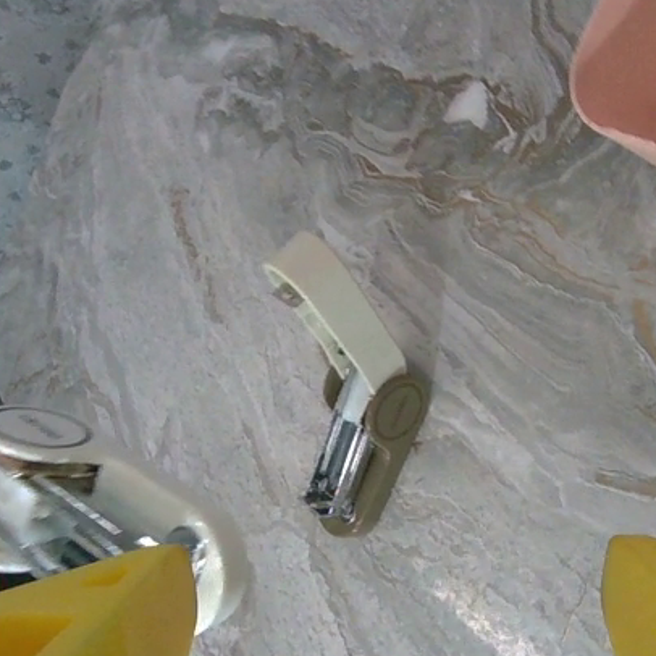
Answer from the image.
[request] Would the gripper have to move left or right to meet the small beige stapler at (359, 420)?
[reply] Left.
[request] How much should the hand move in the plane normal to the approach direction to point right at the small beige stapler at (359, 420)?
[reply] Left: 1.1 cm and down: 4.5 cm.
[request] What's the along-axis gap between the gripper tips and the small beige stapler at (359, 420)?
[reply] ~10.8 cm.
